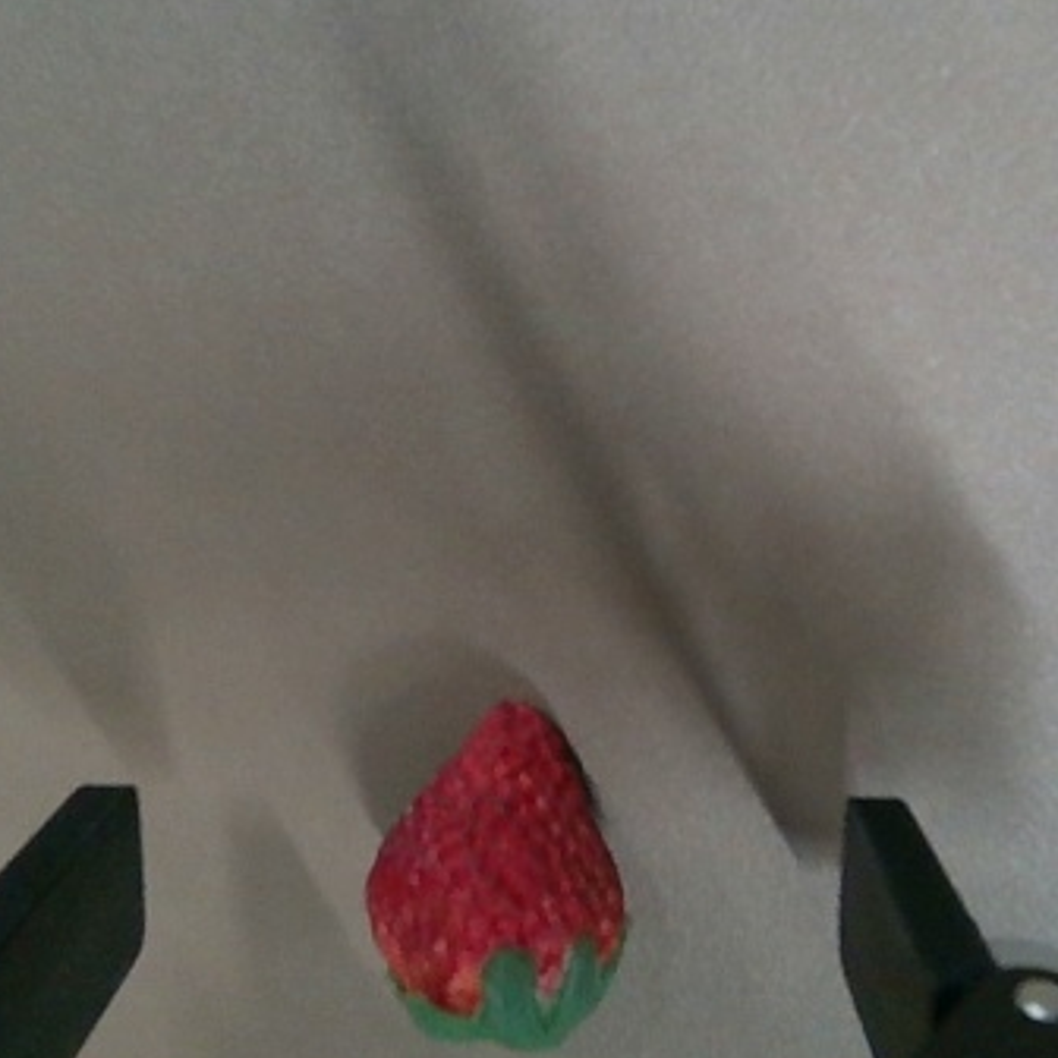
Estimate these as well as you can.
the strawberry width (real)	1.2 inches
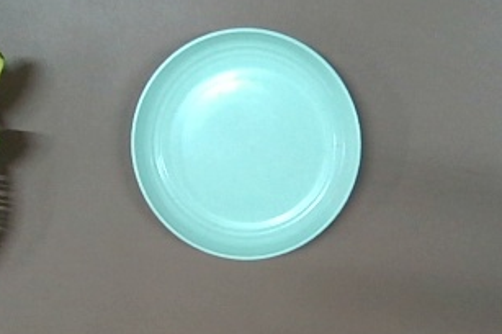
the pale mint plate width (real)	7.8 inches
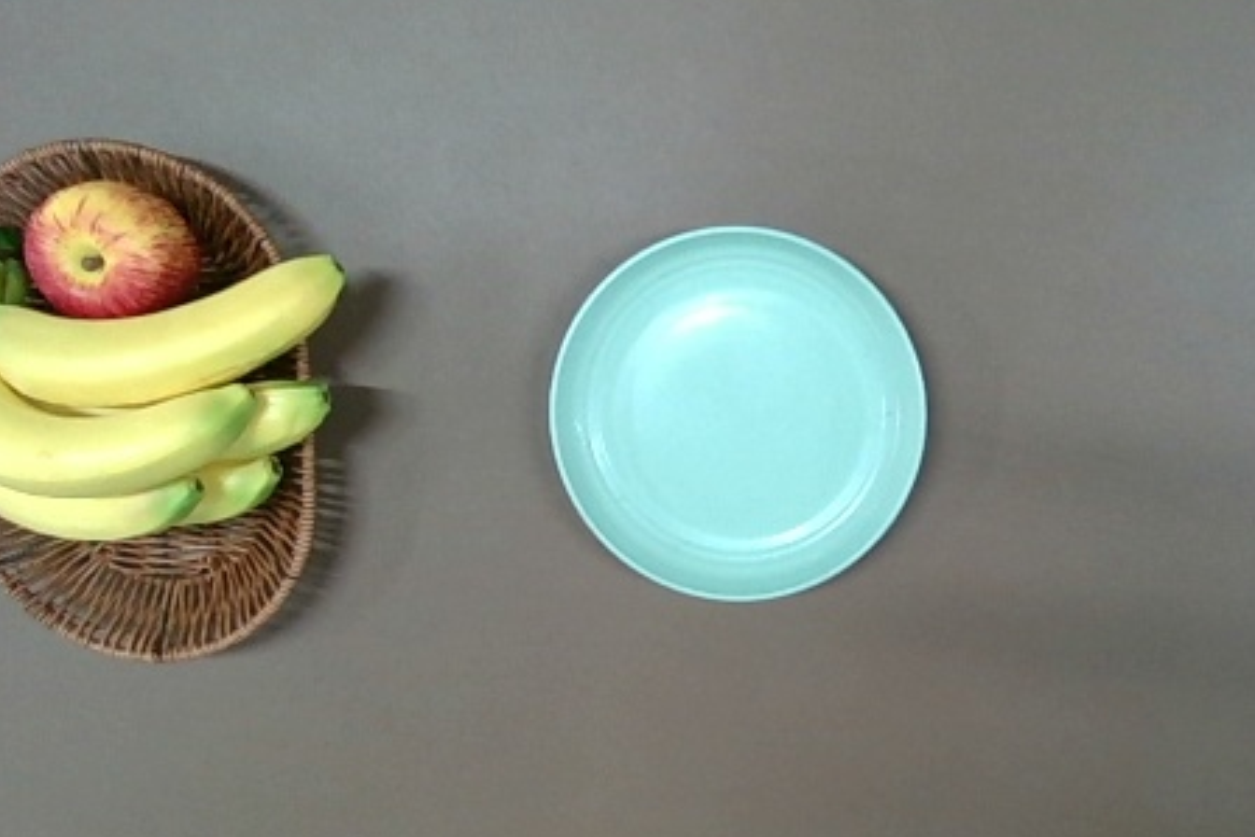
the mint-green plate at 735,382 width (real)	7.8 inches
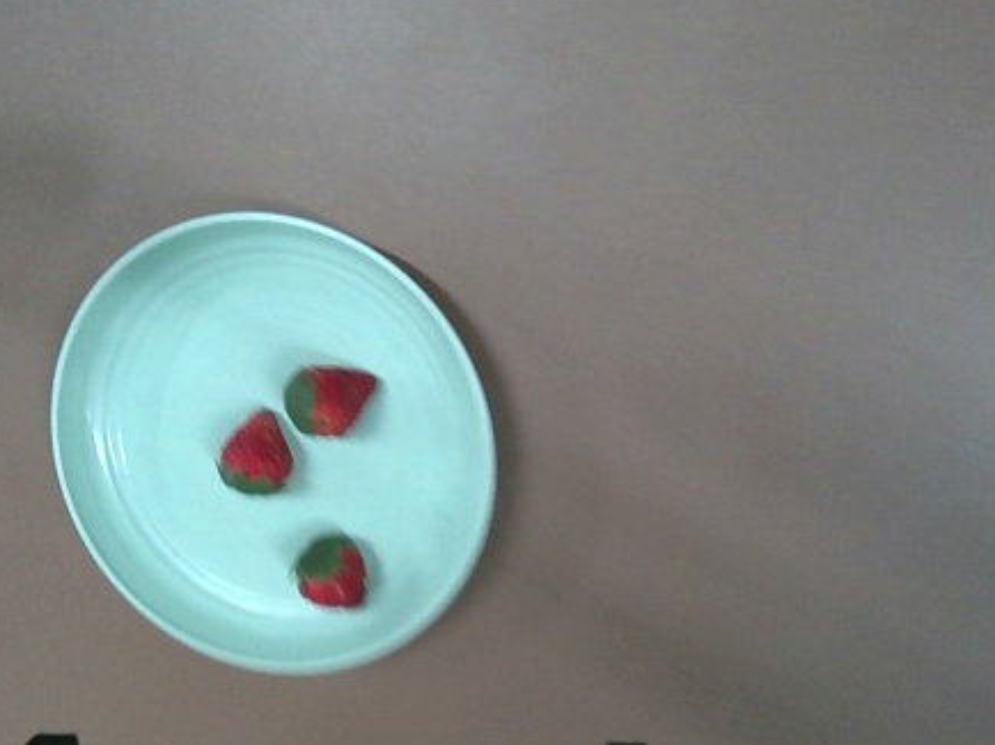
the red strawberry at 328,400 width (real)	1.3 inches
